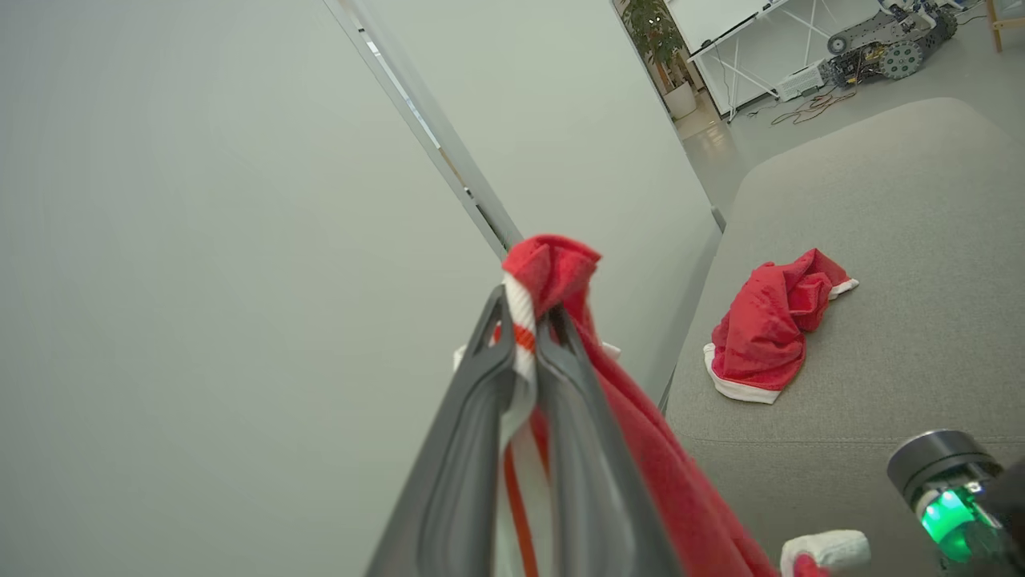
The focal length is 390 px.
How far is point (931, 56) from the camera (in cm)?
235.0
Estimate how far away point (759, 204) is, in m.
0.954
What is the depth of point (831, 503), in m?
0.413
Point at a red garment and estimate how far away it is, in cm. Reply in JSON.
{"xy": [781, 303], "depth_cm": 48.2}
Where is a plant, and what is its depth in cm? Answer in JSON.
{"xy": [649, 22], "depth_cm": 383.6}
